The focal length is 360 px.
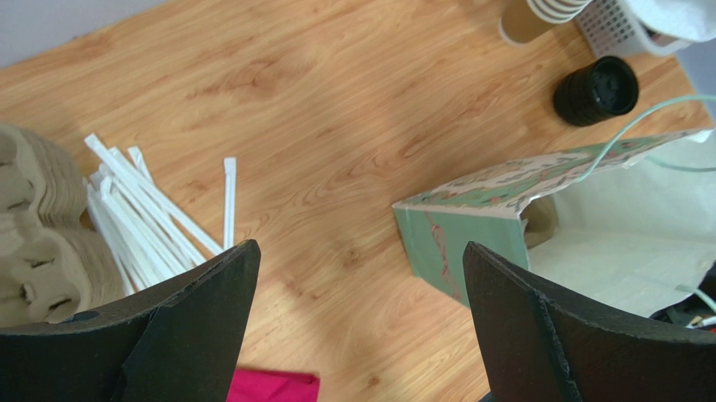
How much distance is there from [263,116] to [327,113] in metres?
0.088

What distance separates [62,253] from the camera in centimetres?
34.0

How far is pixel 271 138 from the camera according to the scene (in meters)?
0.497

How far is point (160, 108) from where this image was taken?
0.472 metres

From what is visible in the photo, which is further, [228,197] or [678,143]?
[228,197]

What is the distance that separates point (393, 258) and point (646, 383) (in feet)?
1.520

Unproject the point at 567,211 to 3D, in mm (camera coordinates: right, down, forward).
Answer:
(274, 10, 483)

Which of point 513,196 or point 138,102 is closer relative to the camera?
point 513,196

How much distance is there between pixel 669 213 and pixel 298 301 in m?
0.426

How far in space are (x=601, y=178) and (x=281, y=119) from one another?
0.406m

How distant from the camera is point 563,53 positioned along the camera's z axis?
1.985ft

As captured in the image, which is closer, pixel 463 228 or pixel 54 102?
pixel 463 228

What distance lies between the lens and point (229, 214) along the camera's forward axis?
475 mm

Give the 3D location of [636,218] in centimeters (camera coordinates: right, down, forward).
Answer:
(29.3, 1.5, 38.5)

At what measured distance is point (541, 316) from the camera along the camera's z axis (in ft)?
0.276

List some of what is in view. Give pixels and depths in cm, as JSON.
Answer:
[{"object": "white basket", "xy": [617, 25], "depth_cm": 53.6}, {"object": "bag", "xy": [470, 219], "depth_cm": 30.8}]

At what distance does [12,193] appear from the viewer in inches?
14.21

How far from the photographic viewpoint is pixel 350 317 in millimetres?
496
